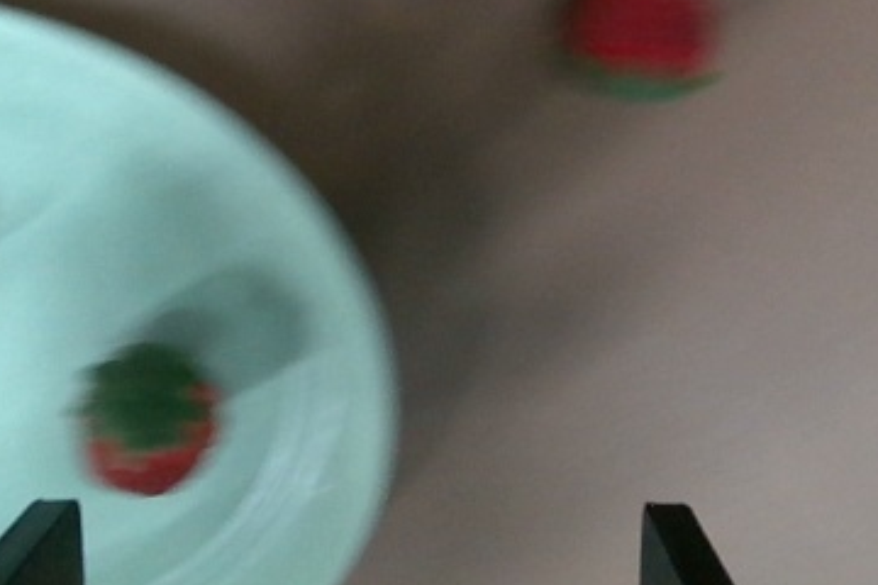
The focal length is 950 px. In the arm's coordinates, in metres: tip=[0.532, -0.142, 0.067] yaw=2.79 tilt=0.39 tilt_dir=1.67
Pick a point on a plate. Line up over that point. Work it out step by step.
Plate: at (276, 305)
Where the gripper would land: (337, 359)
Gap right in the image: about -0.012 m
Gap up in the image: about 0.007 m
Image right, in the arm's axes = (cos(yaw), sin(yaw)) = (cos(2.79), sin(2.79)) = (-0.939, 0.344)
Image up, in the arm's axes = (-sin(yaw), cos(yaw)) = (-0.344, -0.939)
Move = gap right * image right + gap up * image up = -0.012 * (-0.939, 0.344) + 0.007 * (-0.344, -0.939) = (0.009, -0.011) m
Goal = tip + move = (0.532, -0.142) + (0.009, -0.011) = (0.541, -0.153) m
Length of the move = sqrt(0.009^2 + (-0.011)^2) = 0.014 m
Lined up before moving (within 0.02 m)? 0.014 < 0.02, so yes
